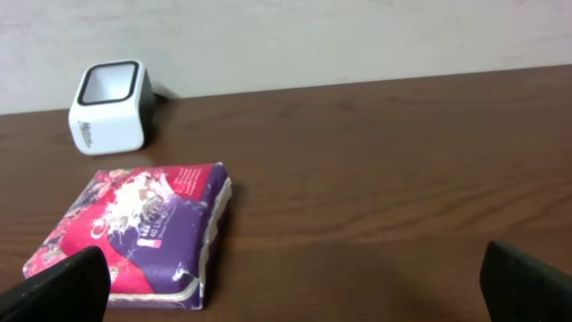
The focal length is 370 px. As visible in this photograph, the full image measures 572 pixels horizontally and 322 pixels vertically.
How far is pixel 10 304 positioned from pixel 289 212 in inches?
11.66

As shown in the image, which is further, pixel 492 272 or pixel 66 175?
pixel 66 175

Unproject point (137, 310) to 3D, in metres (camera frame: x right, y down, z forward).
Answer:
(-0.112, 0.113, 0.285)

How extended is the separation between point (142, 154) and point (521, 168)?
44.0 centimetres

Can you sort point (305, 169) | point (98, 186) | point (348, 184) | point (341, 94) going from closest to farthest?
point (98, 186), point (348, 184), point (305, 169), point (341, 94)

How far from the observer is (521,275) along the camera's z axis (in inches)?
3.14

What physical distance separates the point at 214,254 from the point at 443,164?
0.844ft

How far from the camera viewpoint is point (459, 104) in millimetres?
512

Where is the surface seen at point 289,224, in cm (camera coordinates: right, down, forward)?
(0.3, 5.8, 34.5)

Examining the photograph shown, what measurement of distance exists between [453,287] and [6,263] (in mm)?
382

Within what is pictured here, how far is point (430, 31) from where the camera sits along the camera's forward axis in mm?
566

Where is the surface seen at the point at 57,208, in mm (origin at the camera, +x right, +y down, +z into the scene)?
(-244, 51, 398)

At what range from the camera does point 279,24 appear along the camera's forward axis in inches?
21.90

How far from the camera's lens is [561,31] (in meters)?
0.568

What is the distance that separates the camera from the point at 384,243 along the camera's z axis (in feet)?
1.038

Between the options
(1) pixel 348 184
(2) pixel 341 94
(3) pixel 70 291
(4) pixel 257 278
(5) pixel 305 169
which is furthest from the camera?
(2) pixel 341 94

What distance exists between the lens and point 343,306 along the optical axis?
27.1 cm

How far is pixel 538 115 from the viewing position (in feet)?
1.530

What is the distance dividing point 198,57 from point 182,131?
14.0cm

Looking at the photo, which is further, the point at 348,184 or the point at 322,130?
the point at 322,130

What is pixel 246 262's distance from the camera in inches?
12.36

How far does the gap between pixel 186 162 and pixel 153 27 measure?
9.59 inches
